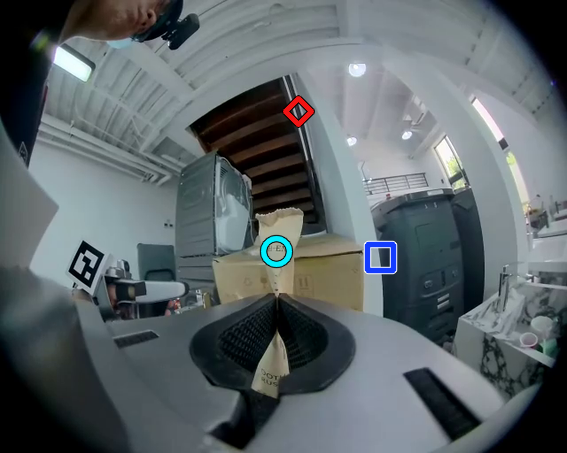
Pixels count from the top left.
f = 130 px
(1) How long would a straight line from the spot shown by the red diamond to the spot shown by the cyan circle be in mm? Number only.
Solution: 1857
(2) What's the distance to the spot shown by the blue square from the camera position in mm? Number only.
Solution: 691
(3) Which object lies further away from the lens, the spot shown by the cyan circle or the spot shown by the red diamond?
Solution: spot shown by the red diamond
